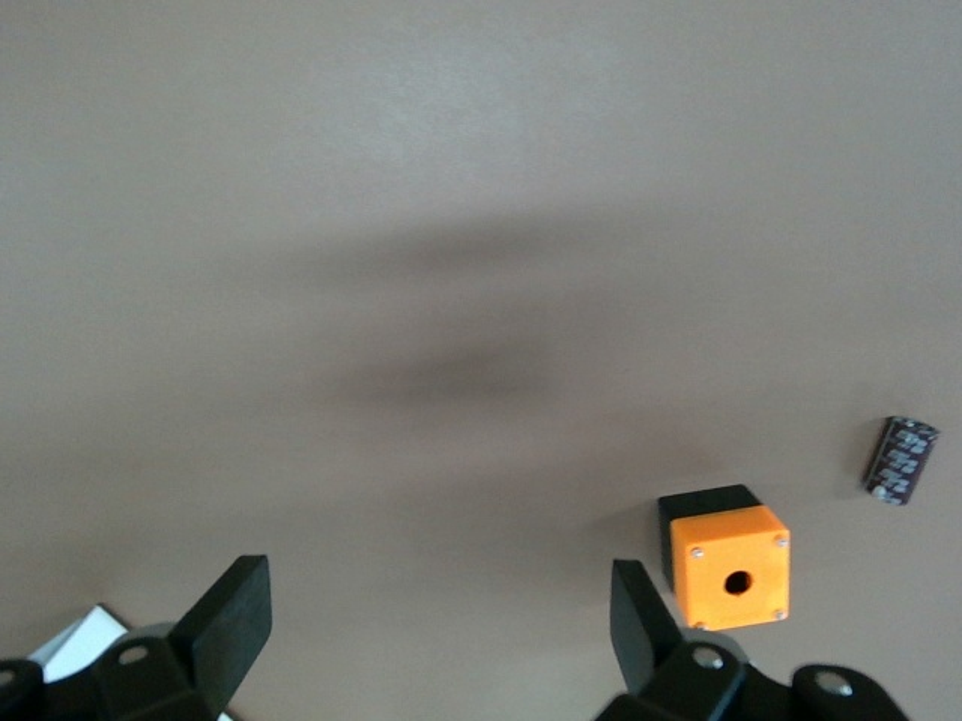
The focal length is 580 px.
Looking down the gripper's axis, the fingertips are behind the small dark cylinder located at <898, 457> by 10.1 in.
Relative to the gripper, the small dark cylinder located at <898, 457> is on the right.
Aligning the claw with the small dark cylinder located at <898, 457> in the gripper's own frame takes 12.6 in right and 1.6 in down.
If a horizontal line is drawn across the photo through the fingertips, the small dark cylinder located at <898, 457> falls above it.
